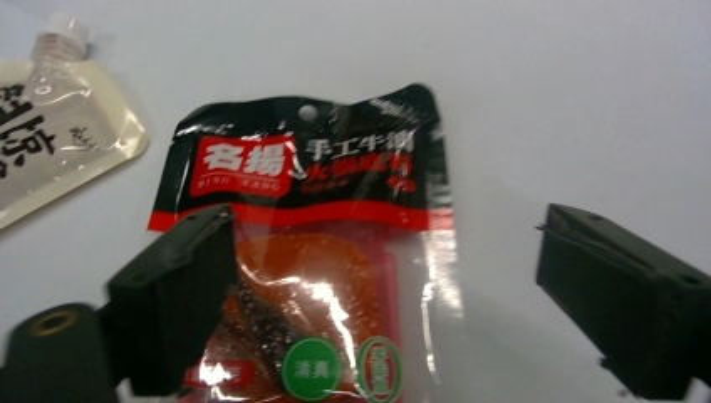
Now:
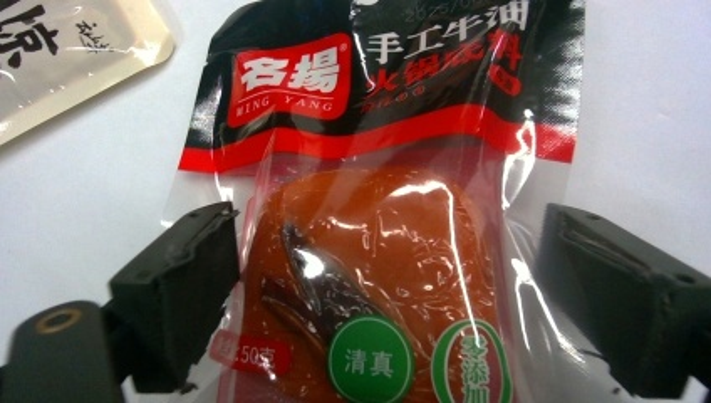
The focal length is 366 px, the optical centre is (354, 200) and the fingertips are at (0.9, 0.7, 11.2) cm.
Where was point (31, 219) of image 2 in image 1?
[26, 287]
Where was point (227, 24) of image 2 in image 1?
[192, 114]
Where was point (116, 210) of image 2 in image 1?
[97, 274]
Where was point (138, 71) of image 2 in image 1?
[119, 162]
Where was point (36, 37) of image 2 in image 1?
[36, 142]
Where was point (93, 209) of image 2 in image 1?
[78, 275]
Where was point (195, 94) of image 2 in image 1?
[162, 169]
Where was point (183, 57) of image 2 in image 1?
[155, 149]
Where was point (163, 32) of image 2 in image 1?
[139, 132]
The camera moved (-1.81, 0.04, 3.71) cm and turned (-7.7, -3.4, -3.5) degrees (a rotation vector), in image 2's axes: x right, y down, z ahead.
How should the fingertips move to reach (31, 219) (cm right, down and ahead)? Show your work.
Same point in image 1: (26, 287)
Lens distortion: small
Without the rotation = (26, 287) rotated by (7.7, 3.4, 3.5) degrees = (66, 215)
Shift in x = 66 − 31 = 35 px
Pixels from centre = 66 − 354 = -288 px
Depth = (focal length × move right − pixels from centre × move ahead) ÷ shift = (366 × (-1.81) − (-288) × 3.71) ÷ 35 = (-662.46 − (-1068.48)) ÷ 35 = 406.02 ÷ 35 = 11.6 cm
Right of the camera ≈ -10.4 cm
Down from the camera ≈ 0.6 cm
From the fingertips = (right, down, depth) − fingertips = (-10.4, 0.6, 11.6) − (0.9, 0.7, 11.2) = (-11.3, -0.1, 0.4) cm
Is that point where the fingertips would close? no
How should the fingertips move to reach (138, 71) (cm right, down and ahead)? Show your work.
Same point in image 1: (119, 162)
Lens distortion: small
Without the rotation = (119, 162) rotated by (7.7, 3.4, 3.5) degrees = (147, 100)
Shift in y = 100 − 71 = 29 px
Pixels from centre = 100 − 200 = -100 px
Depth = (focal length × move down − pixels from centre × move ahead) ÷ shift = (366 × 0.04 − (-100) × 3.71) ÷ 29 = (14.64 − (-371)) ÷ 29 = 385.64 ÷ 29 = 13.3 cm
Right of the camera ≈ -8.0 cm
Down from the camera ≈ -4.8 cm
From the fingertips = (right, down, depth) − fingertips = (-8.0, -4.8, 13.3) − (0.9, 0.7, 11.2) = (-8.9, -5.5, 2.1) cm
Is that point where the fingertips would close? no
